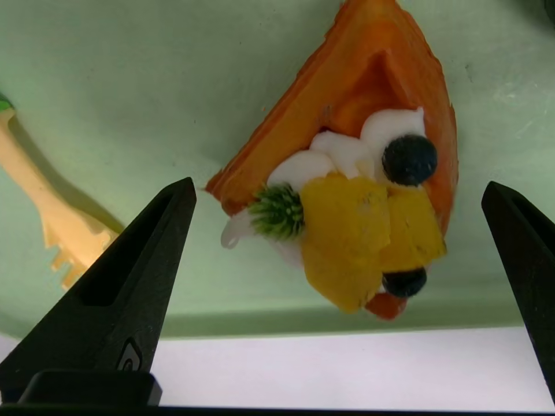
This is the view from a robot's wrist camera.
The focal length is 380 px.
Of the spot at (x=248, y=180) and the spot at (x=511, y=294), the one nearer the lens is the spot at (x=248, y=180).
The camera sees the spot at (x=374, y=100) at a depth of 9.4 centimeters.
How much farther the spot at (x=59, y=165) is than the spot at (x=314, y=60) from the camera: 6.4 centimeters.
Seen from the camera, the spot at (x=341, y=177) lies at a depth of 9.2 centimeters.
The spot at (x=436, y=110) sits 9.5 centimeters from the camera.
